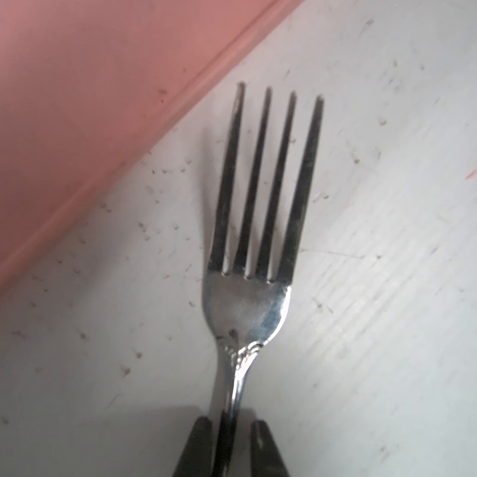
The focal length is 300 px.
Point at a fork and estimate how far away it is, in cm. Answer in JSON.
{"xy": [245, 297], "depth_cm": 9.2}
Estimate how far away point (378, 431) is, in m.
0.096
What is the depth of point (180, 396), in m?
0.096
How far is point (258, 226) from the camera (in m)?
0.093
